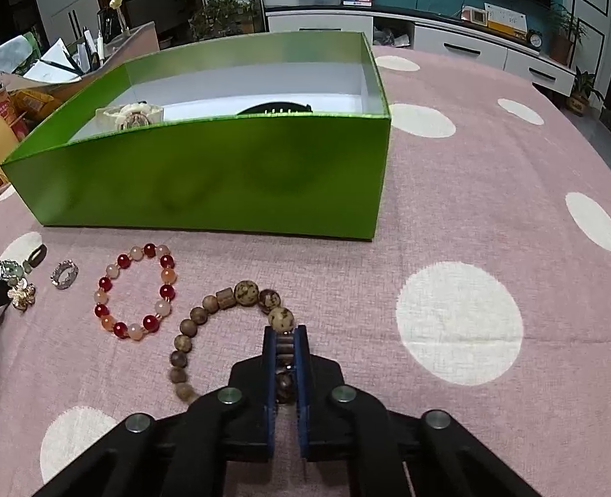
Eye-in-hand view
1. Which is the closer of the two, point (453, 139) or point (430, 450)?
Point (430, 450), it seems.
2. Say which is more distant from the camera: point (195, 419) or point (458, 351).
I think point (458, 351).
3. Who is nearer to the camera, point (288, 393) or point (112, 266)?
Point (288, 393) is closest.
4. Looking at this photo, what's the depth of point (474, 366)?
About 11.8 cm.
